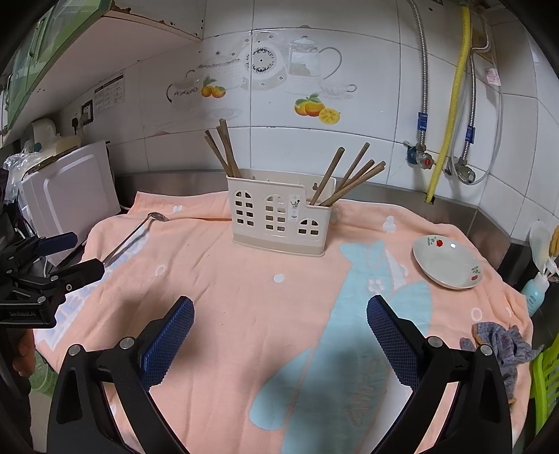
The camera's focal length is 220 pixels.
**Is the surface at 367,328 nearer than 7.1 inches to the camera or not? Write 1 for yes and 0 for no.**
0

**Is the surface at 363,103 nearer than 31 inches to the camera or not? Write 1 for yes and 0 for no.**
1

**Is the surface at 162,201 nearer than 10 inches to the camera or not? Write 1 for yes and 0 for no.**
0

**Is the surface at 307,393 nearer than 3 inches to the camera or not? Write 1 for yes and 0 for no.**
0

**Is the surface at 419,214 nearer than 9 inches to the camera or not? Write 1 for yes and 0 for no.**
0

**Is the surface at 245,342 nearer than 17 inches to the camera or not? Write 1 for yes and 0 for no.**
1

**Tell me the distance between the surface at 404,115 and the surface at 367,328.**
17.3 inches.

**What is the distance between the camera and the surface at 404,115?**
14.3 inches.

